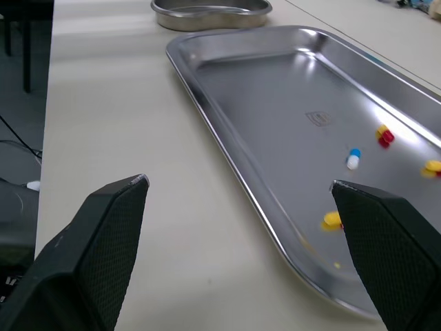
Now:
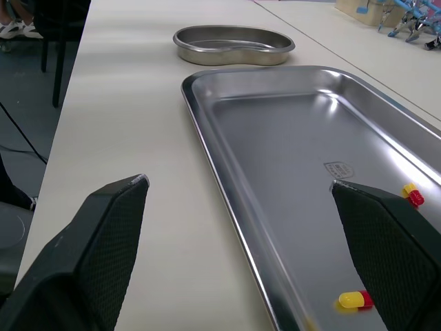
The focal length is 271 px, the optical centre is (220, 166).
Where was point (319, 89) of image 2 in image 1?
[297, 48]
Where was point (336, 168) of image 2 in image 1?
[317, 117]
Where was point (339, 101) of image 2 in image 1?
[316, 58]
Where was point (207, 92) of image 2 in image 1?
[191, 55]
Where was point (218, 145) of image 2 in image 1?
[209, 100]
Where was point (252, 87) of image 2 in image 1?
[234, 50]
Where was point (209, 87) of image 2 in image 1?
[193, 51]
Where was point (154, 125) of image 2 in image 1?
[144, 90]
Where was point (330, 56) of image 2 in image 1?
[306, 17]
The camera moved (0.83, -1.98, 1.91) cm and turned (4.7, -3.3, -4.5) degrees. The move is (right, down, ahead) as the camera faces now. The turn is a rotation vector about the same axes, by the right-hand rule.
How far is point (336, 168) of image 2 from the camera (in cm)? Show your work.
In image 1: (317, 117)
Lens distortion: small
Without the rotation = (317, 117) rotated by (-4.7, 3.3, 4.5) degrees = (337, 147)
Disparity in y = 147 - 168 = -21 px
Pixels from centre = 147 - 166 = -19 px
Depth = (focal length * move down - pixels from centre * move ahead) / disparity = (271 * (-1.98) - (-19) * 1.91) / (-21) = (-536.58 - (-36.29)) / (-21) = -500.29 / (-21) = 23.8 cm
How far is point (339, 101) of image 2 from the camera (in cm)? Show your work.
In image 1: (316, 58)
Lens distortion: small
Without the rotation = (316, 58) rotated by (-4.7, 3.3, 4.5) degrees = (338, 89)
Disparity in y = 89 - 101 = -12 px
Pixels from centre = 89 - 166 = -77 px
Depth = (focal length * move down - pixels from centre * move ahead) / disparity = (271 * (-1.98) - (-77) * 1.91) / (-12) = (-536.58 - (-147.07)) / (-12) = -389.51 / (-12) = 32.5 cm
